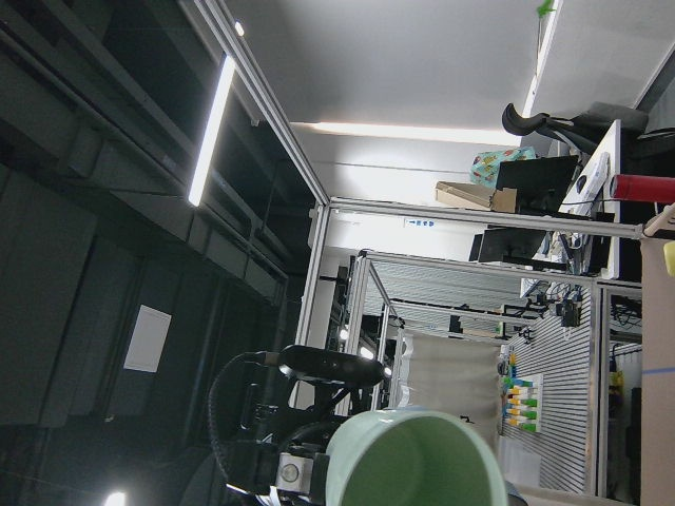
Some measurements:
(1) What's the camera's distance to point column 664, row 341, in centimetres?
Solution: 109.2
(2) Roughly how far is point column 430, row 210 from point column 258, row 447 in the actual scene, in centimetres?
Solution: 123.3
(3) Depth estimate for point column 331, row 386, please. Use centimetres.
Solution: 38.9
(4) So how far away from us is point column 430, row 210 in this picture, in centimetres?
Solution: 148.3
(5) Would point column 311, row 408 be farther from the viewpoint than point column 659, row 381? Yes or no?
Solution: No
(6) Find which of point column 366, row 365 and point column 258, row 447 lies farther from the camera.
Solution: point column 366, row 365
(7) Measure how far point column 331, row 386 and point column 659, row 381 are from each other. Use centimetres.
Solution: 102.0
